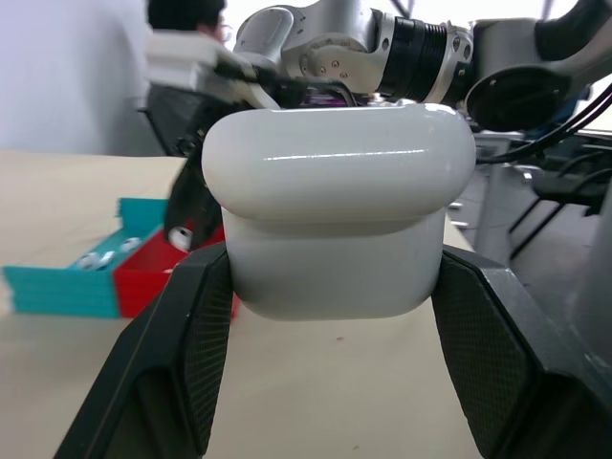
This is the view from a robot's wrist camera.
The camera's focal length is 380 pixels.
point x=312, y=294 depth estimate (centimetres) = 9
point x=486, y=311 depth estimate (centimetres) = 7
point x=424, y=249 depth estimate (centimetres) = 8
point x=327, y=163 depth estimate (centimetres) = 7
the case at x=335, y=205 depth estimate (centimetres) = 7
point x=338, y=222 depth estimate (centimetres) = 8
